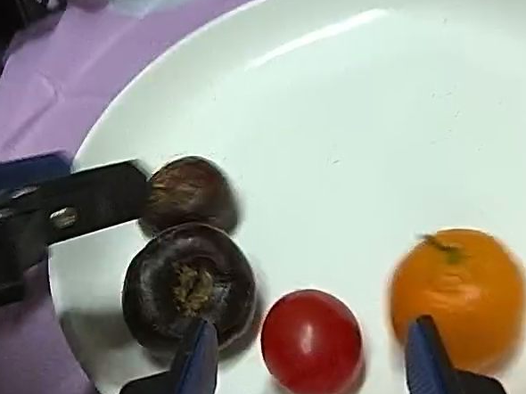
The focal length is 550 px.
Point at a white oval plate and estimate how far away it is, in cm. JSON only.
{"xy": [369, 111], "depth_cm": 25.0}
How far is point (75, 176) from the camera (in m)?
0.148
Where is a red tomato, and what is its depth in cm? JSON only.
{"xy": [310, 329], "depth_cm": 14.8}
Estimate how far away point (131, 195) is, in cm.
16.6
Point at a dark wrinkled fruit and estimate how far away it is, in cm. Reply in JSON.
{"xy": [191, 273], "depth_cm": 16.9}
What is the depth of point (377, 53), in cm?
27.4
